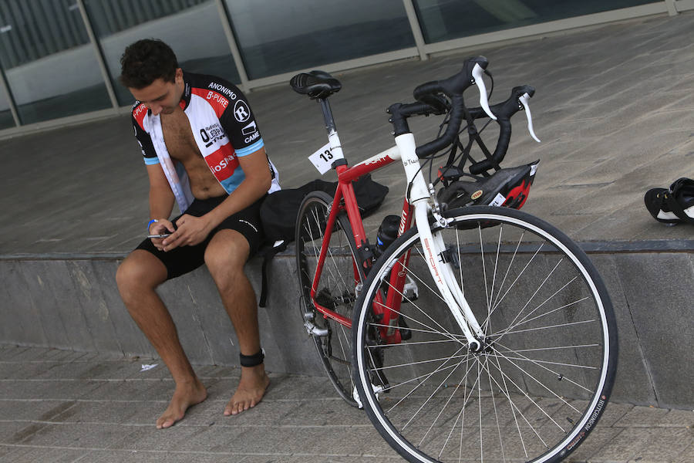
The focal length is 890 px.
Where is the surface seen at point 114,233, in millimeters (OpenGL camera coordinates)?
(-1484, -12, -5688)

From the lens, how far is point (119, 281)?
4211mm

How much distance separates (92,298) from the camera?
5.47 metres

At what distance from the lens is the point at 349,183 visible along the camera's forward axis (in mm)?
3279

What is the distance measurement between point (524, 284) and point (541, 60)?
4294 millimetres

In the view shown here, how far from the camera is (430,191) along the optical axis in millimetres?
2768

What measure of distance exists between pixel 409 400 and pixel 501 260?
79 cm

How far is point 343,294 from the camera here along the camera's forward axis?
11.9ft

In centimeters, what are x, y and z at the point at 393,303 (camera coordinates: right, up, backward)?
(17, -26, -320)

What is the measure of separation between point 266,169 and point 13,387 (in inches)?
97.1

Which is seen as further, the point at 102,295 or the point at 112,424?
the point at 102,295

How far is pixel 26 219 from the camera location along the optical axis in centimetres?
721

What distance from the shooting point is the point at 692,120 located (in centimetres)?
411

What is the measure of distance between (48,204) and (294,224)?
14.1 ft

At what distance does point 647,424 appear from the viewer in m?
2.91

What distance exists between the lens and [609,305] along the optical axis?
2.54 metres

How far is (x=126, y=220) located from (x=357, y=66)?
4.42 meters

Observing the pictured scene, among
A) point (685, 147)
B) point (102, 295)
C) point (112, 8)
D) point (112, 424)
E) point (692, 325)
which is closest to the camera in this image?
point (692, 325)

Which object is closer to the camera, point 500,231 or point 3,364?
point 500,231

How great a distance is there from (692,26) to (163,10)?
726cm

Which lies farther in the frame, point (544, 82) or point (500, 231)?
point (544, 82)

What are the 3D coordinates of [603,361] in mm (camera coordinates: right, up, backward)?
(739, -375, -2568)

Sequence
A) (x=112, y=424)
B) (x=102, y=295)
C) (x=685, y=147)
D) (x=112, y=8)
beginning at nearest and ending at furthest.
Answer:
1. (x=685, y=147)
2. (x=112, y=424)
3. (x=102, y=295)
4. (x=112, y=8)
